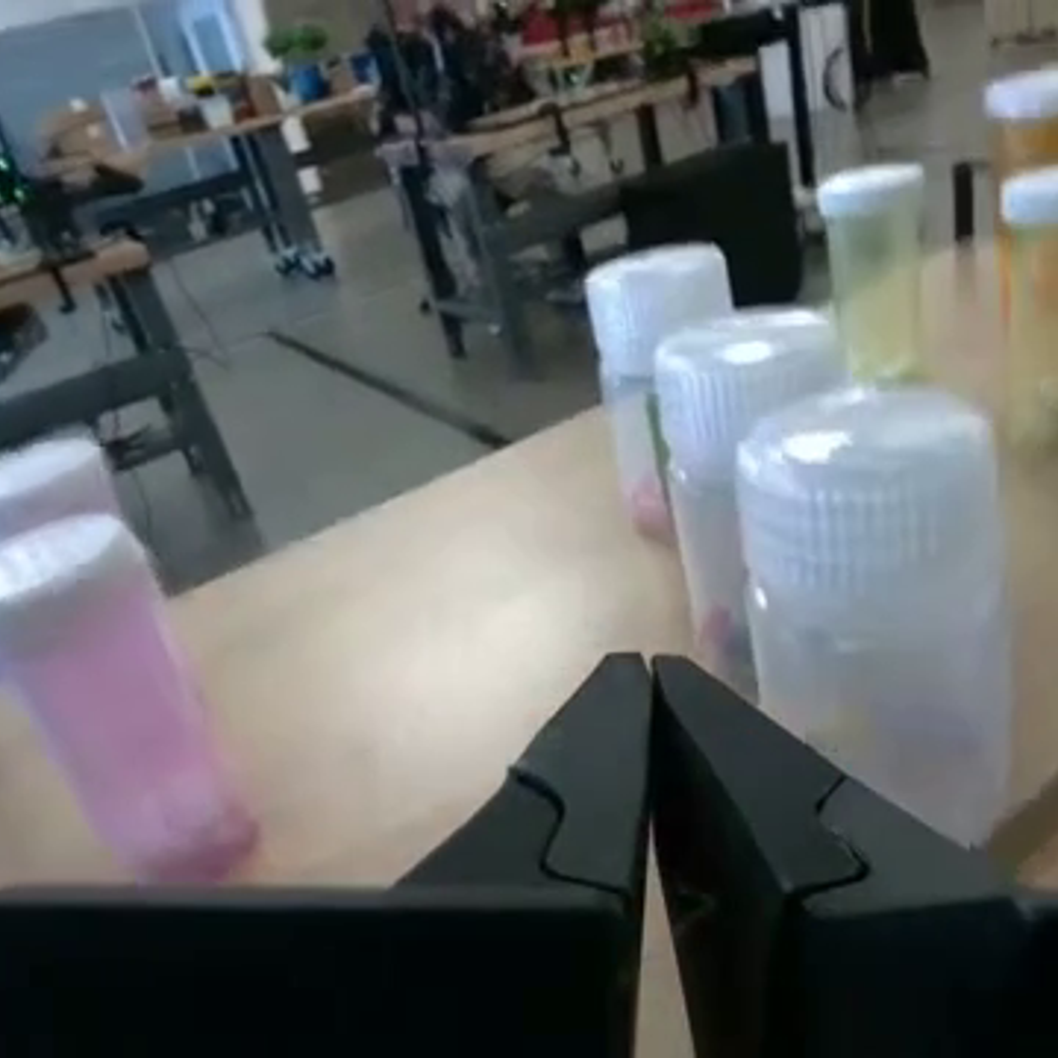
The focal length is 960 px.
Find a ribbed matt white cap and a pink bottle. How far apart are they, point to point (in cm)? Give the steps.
Ribbed matt white cap: at (868, 465), depth ≈ 11.9 cm
Pink bottle: at (51, 601), depth ≈ 13.6 cm
Gap across the image ≈ 11.3 cm
Depth gap = 13.6 - 11.9 = 1.7 cm
Distance = √(gap across the image² + depth gap²) = √(11.3² + 1.7²) = 11.4 cm
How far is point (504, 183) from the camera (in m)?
3.274
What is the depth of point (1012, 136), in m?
0.275
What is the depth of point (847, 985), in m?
0.051
